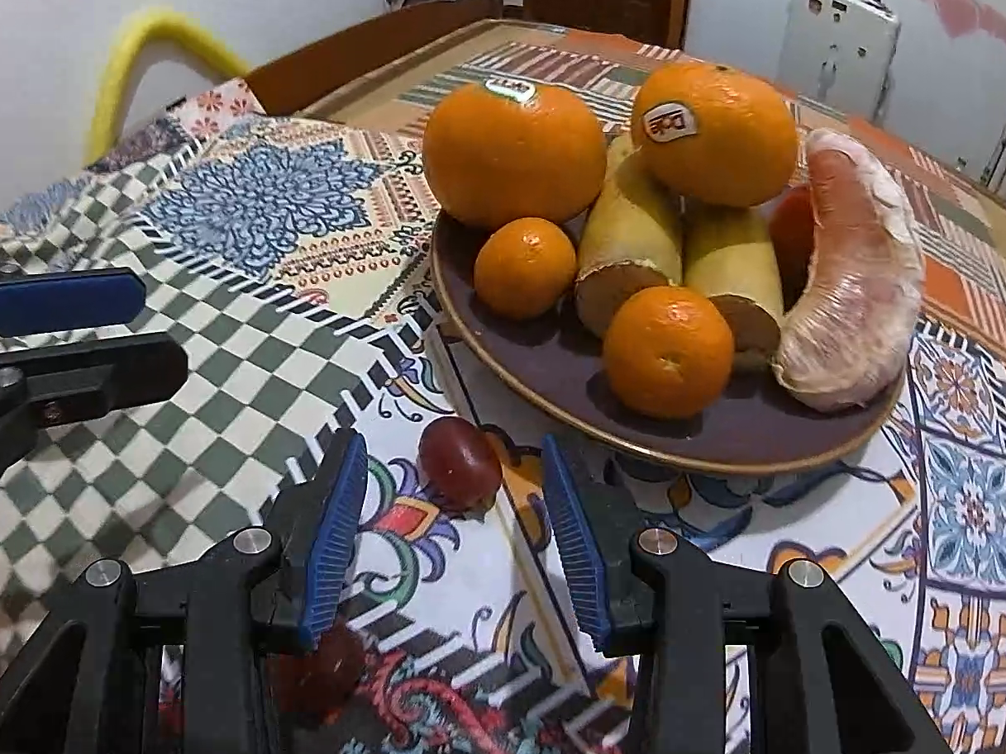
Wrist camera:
> As the camera sees it, on which side, right or left, is the small red fruit at (461, 464) free to be touched without a sideways swipe also catching the wrapped pink wedge?
Left
> Rotating the picture 90 degrees counterclockwise, which would sit farther left, the wrapped pink wedge or the small red fruit at (461, 464)?
The wrapped pink wedge
> Is it untrue that the wrapped pink wedge is not left of the small red fruit at (461, 464)?
No
